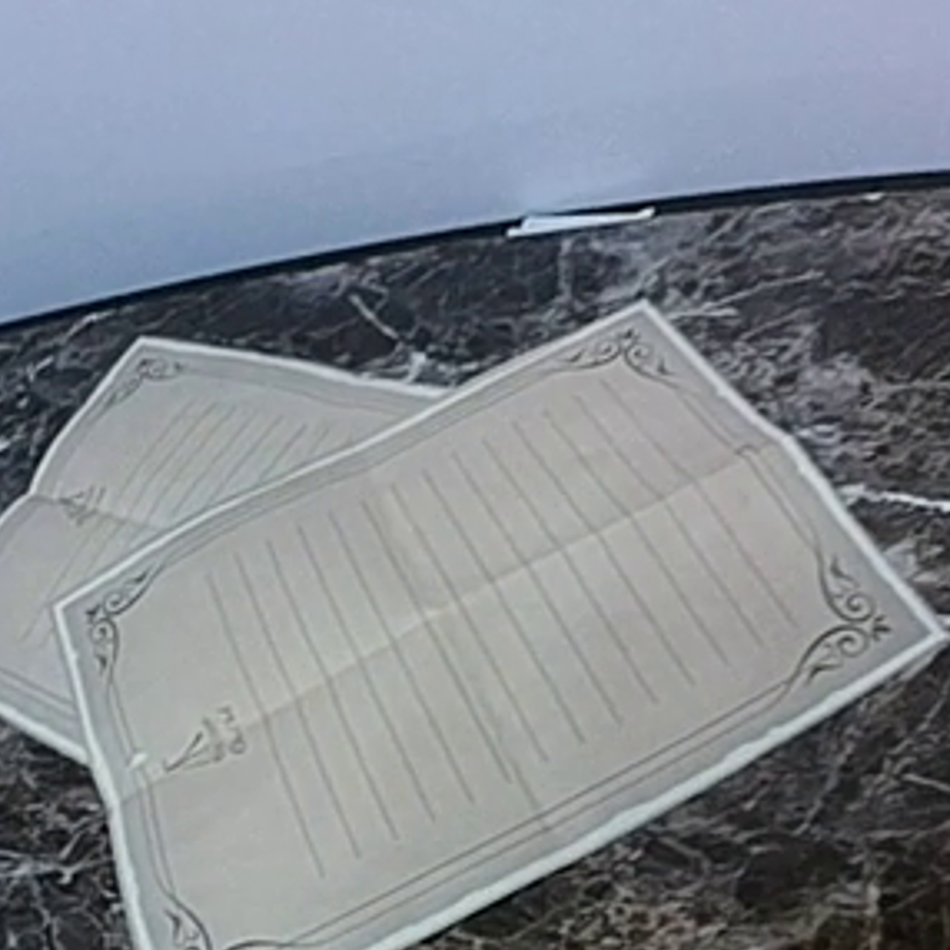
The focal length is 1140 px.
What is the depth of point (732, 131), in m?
0.43
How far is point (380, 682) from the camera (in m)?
0.36
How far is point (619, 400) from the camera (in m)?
0.39
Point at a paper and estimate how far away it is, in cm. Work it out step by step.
Position in the image: (416, 675)
Endpoints: (113, 827), (817, 475)
Span in the image = √((817 - 113)² + (827 - 475)²) = 787 px
Real span ≈ 25.5 cm
Distance = focal length × real span / span in the image = 1140 × 25.5 / 787 = 36.9 cm
